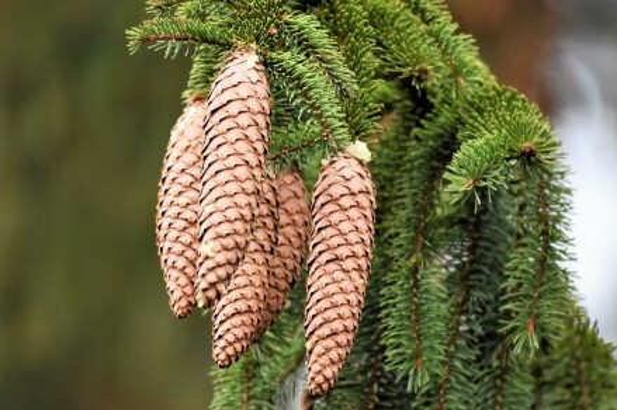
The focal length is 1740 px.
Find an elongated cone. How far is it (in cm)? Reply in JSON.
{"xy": [231, 170], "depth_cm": 85.6}
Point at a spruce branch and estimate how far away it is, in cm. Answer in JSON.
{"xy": [176, 35], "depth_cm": 90.3}
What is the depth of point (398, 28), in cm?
101.9
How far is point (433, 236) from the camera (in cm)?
103.3
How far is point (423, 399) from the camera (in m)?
1.03
